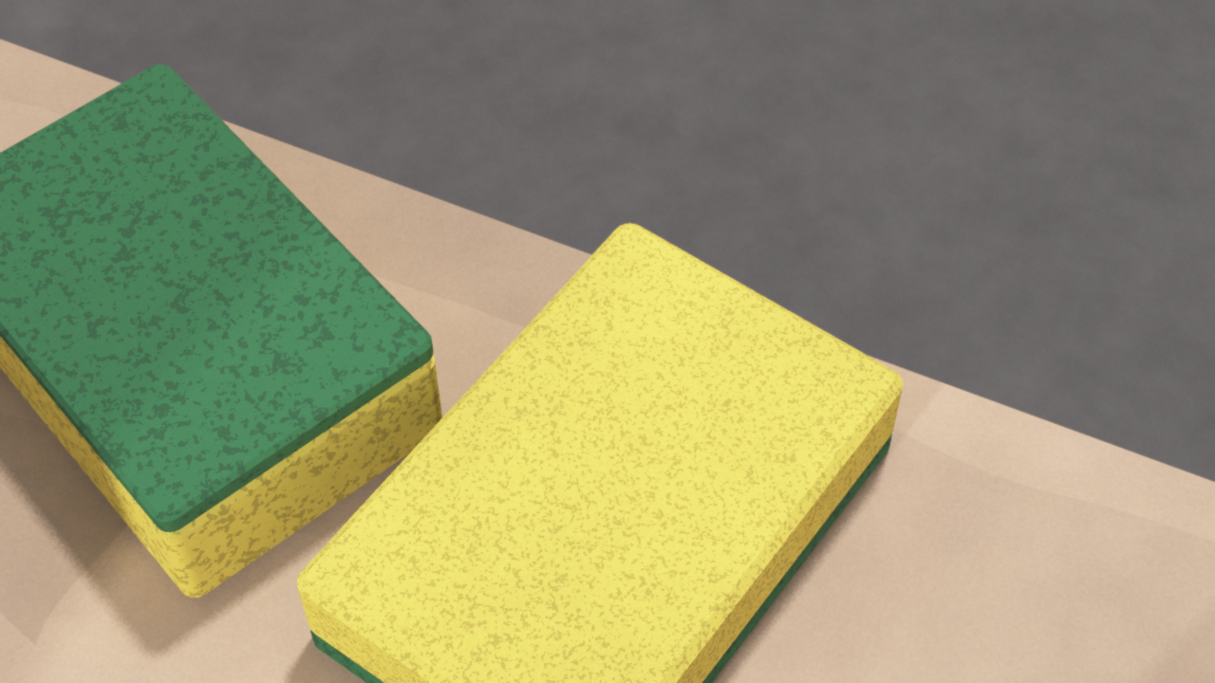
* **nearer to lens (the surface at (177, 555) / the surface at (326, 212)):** the surface at (177, 555)
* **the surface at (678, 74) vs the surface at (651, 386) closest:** the surface at (651, 386)
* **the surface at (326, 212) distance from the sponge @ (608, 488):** 4 in
